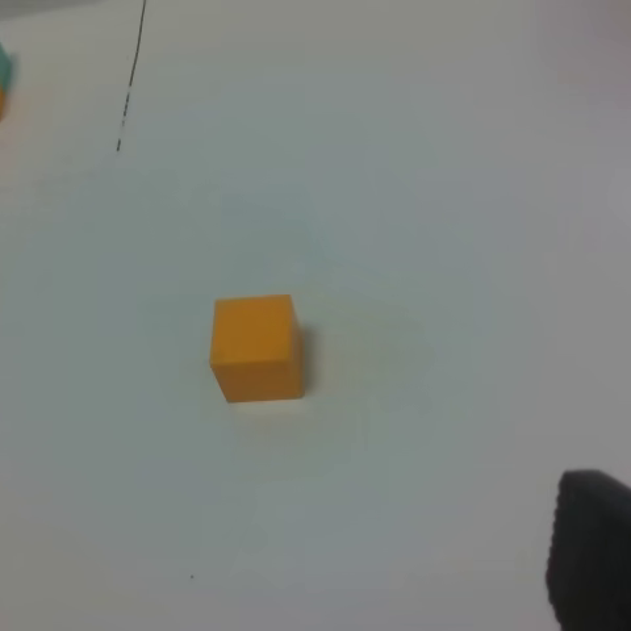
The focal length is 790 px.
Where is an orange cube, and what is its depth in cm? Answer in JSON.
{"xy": [255, 347], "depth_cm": 37.6}
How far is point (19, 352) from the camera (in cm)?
47.5
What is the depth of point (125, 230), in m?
0.52
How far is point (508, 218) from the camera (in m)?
0.45
